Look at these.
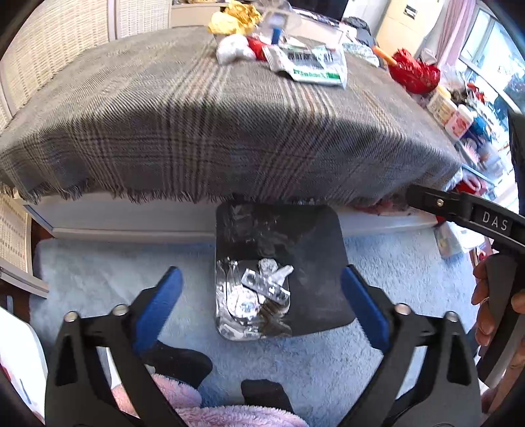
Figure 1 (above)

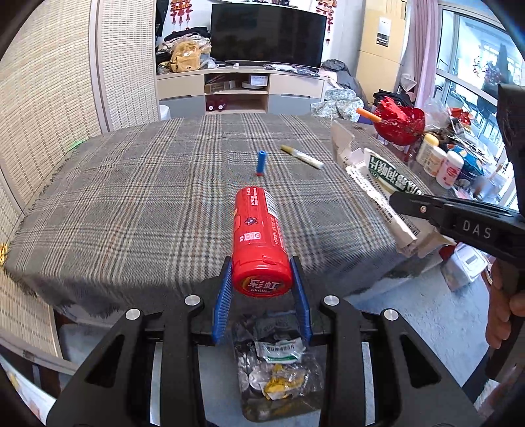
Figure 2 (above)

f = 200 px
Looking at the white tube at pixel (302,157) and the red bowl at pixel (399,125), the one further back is the red bowl.
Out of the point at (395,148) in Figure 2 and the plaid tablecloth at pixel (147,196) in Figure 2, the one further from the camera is the point at (395,148) in Figure 2.
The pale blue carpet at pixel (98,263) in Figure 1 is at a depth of 15 inches.
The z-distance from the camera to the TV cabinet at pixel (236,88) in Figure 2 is 57 inches.
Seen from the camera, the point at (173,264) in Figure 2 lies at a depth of 8 inches.
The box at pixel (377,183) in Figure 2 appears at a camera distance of 6 inches.
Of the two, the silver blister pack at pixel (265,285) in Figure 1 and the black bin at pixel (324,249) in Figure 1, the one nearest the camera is the silver blister pack.
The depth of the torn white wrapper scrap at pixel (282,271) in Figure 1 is 10 inches.
